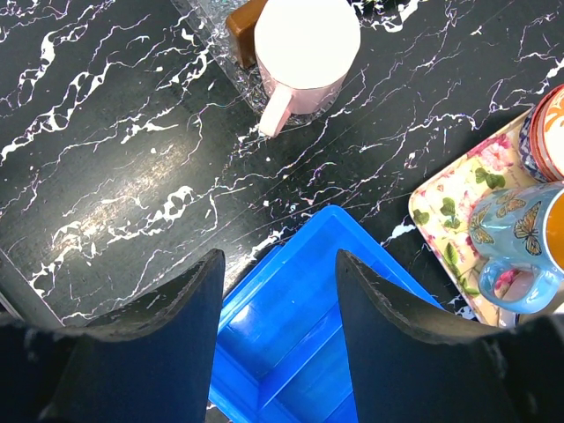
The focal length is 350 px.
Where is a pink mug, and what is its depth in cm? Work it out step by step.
Location: (306, 39)
Edges: (259, 68), (349, 68)
Size in pixels = 349 - 259 = 90 px
Physical size ≈ 7.1 cm
Distance from the camera = focal length · physical size / size in pixels = 350 · 7.1 / 90 = 27.6 cm
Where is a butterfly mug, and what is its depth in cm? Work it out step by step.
Location: (517, 222)
Edges: (516, 189), (516, 312)
Size in pixels = 312 - 189 = 123 px
Physical size ≈ 11.6 cm
Distance from the camera = focal length · physical size / size in pixels = 350 · 11.6 / 123 = 33.0 cm
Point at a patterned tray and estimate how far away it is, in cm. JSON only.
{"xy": [441, 204], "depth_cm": 38.7}
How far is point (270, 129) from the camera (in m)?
0.288
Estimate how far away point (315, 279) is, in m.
0.379
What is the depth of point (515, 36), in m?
0.395
